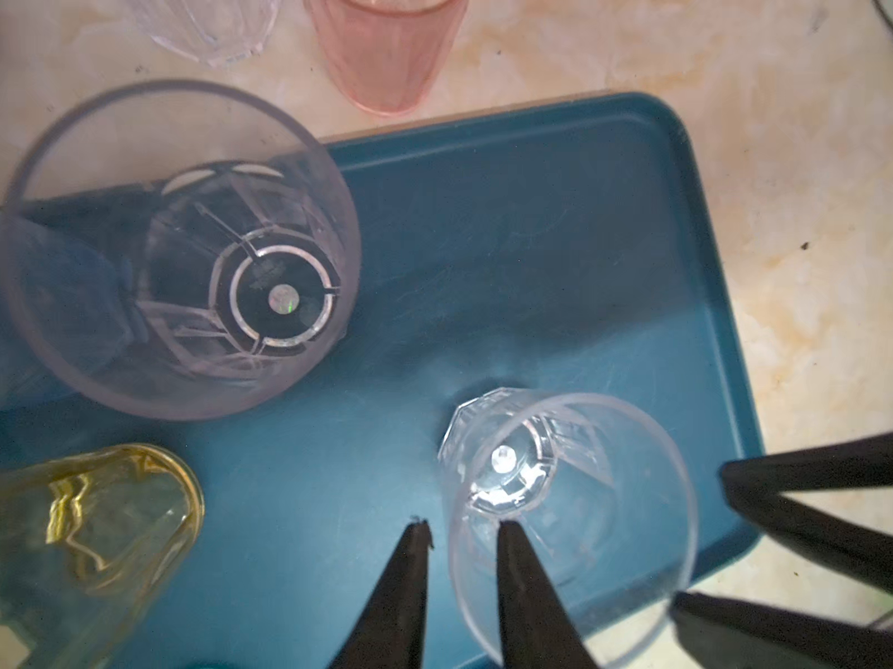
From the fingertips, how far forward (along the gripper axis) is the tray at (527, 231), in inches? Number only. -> 6.1
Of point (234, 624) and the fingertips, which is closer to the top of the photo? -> the fingertips
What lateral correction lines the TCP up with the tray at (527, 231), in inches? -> right by 1.5
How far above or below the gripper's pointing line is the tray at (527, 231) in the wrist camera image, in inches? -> up by 1.5
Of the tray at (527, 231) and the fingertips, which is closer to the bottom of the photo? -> the fingertips
